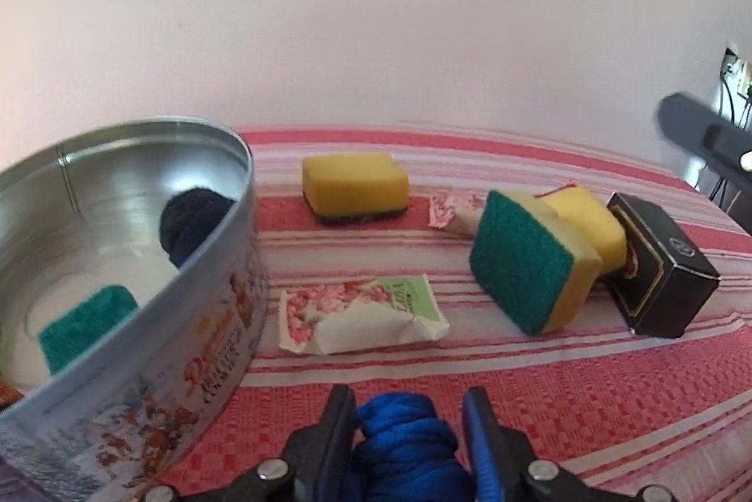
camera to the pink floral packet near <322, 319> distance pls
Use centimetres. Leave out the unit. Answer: 17.2
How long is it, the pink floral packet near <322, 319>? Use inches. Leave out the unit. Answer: 3.0
